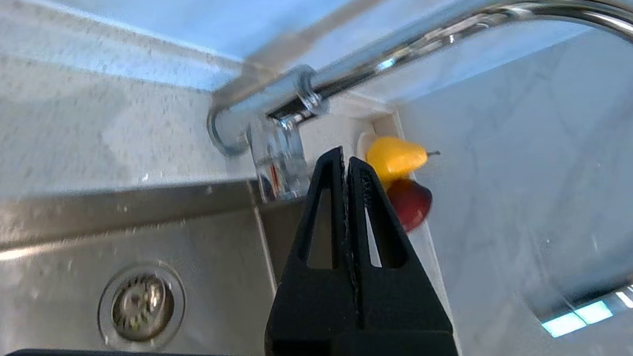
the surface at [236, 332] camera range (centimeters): 55
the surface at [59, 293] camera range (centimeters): 37
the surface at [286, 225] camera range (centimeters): 63
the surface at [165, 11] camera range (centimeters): 25
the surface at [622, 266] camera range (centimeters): 48
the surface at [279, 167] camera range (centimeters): 32
